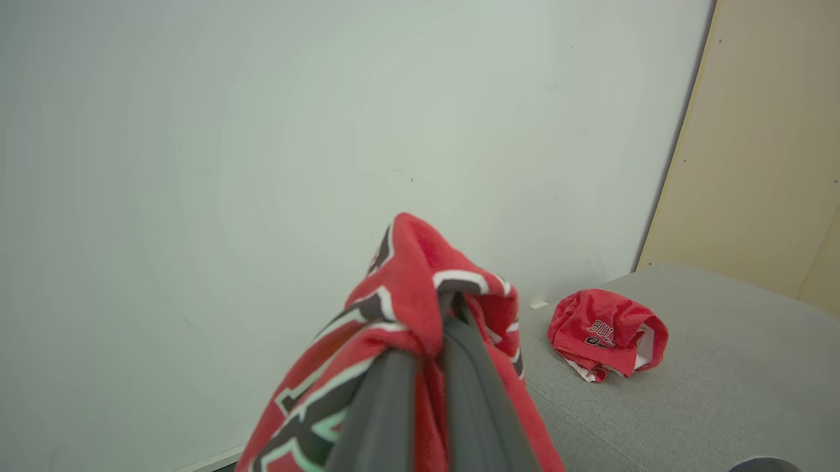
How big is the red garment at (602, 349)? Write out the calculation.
Physical size ≈ 14.2 cm
Edge pixels: (590, 381), (623, 297)
Apparent size = sqrt((623 - 590)^2 + (381 - 297)^2) = 90 px
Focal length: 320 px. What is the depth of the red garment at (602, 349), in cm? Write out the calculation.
Distance = focal length * physical size / apparent size = 320 * 14.2 / 90 = 50.5 cm
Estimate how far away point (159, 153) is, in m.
0.413
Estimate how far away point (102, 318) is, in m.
0.427
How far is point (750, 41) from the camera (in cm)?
105.9
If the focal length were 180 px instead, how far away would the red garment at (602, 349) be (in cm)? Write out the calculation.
Distance = focal length * physical size / apparent size = 180 * 14.2 / 90 = 28.4 cm
